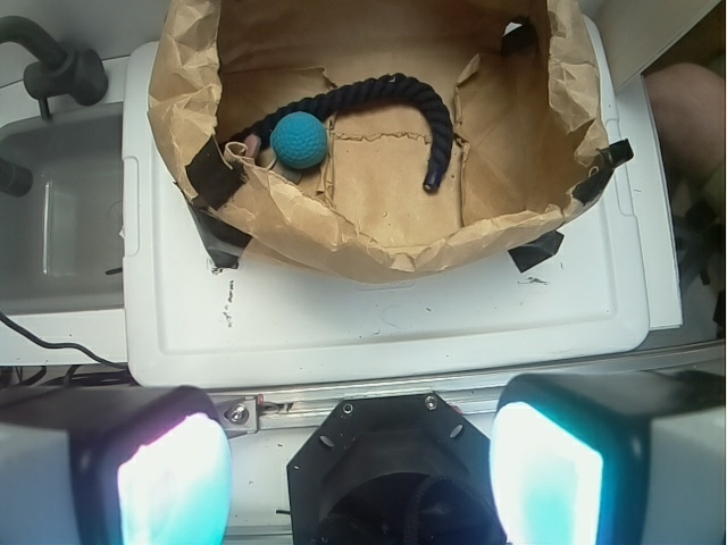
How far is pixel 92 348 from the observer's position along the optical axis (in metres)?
0.300

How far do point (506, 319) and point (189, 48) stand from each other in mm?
279

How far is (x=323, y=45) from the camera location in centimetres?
29.9

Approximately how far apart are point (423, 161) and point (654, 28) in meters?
0.199

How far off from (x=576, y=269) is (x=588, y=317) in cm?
3.9

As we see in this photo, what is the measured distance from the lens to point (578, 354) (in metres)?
0.285

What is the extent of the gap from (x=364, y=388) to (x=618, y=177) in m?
0.273

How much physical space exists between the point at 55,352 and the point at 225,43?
28.7 centimetres

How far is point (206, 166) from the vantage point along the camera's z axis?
17.9 cm

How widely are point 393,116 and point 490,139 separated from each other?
0.080 meters

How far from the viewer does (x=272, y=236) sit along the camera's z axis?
7.35 inches

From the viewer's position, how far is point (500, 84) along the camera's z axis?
0.294 m

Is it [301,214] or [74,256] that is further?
[74,256]

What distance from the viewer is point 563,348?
286 millimetres

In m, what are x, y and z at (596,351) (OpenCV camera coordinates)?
(0.199, 0.058, 0.286)

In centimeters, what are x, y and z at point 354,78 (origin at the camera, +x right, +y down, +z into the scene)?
(0.8, -16.3, 30.1)

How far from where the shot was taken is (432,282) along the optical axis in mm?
290

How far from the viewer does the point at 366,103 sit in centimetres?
30.3

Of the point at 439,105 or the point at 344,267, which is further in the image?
the point at 439,105

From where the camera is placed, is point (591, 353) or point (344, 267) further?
point (591, 353)

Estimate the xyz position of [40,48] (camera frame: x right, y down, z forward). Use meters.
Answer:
(-0.242, -0.182, 0.264)
